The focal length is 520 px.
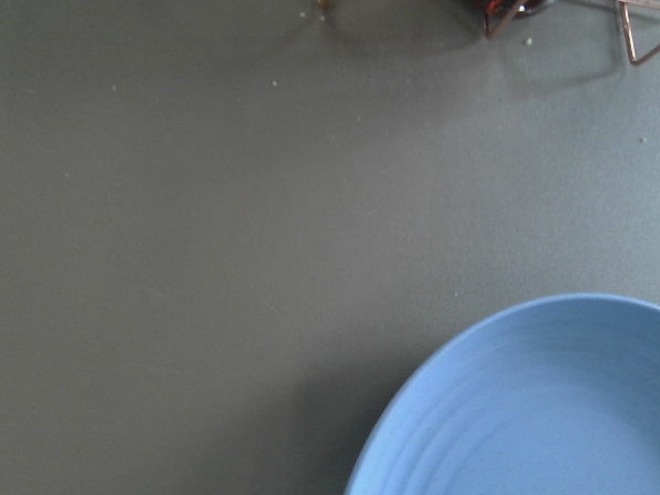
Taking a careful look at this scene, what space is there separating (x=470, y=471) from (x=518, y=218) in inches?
4.61

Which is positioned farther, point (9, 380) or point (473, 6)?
point (473, 6)

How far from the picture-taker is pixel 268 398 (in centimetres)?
20.2

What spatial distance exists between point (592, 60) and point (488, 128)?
0.083m

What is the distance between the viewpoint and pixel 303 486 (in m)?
0.197

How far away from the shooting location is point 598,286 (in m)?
0.248

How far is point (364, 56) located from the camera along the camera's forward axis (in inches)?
9.92

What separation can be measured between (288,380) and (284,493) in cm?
4.2

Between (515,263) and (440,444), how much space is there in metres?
0.091

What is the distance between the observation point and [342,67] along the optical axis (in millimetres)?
248

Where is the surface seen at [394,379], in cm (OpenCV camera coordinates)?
(2.7, 5.5, 21.5)

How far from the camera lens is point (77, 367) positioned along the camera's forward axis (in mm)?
190

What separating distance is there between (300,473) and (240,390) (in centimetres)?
3.9

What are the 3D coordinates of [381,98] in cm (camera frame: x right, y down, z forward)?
(2.4, -7.1, 24.8)

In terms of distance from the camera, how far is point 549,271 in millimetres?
244

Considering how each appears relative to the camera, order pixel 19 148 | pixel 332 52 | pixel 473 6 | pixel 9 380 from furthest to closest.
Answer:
pixel 473 6, pixel 332 52, pixel 19 148, pixel 9 380

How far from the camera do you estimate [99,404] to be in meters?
0.189

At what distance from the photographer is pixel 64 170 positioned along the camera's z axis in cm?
20.8

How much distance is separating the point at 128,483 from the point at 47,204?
0.110m

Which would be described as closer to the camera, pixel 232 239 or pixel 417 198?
pixel 232 239

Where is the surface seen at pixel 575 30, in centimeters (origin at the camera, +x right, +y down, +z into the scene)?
(13.6, -12.1, 28.6)

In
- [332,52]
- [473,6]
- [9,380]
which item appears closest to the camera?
[9,380]

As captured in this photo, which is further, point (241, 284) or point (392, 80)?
point (392, 80)
